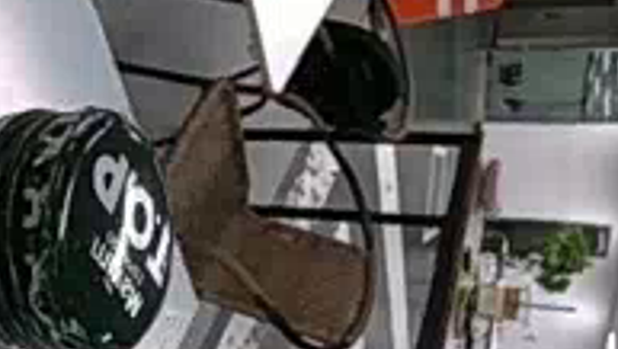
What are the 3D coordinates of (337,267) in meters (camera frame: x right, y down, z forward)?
(0.068, 0.234, 1.742)

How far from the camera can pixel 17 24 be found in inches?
12.44

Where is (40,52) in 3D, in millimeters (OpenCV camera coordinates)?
(-130, -59, 327)

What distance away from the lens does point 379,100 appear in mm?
1758

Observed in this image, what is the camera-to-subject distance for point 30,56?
325mm

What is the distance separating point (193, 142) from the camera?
1.507 meters

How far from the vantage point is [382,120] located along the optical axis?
179.2 centimetres

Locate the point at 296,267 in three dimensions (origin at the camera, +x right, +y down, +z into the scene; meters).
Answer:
(-0.036, 0.234, 1.727)

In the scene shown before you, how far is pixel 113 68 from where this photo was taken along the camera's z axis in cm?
35.9

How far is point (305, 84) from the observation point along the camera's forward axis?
1753 millimetres

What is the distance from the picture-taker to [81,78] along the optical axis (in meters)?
0.345

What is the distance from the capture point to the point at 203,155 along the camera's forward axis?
1555mm
